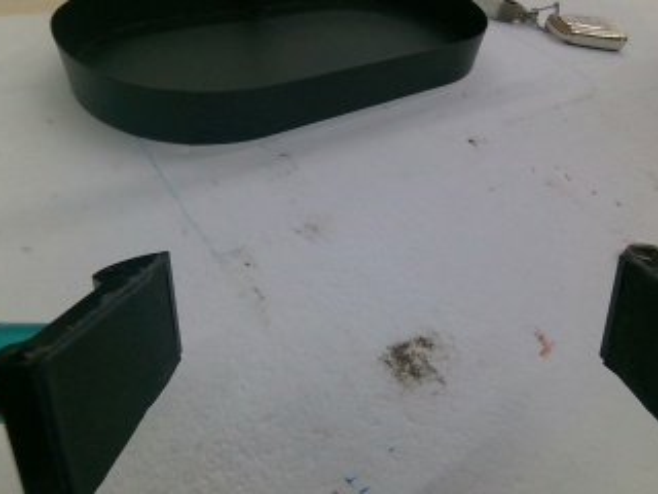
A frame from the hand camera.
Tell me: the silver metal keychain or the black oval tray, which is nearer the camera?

the black oval tray

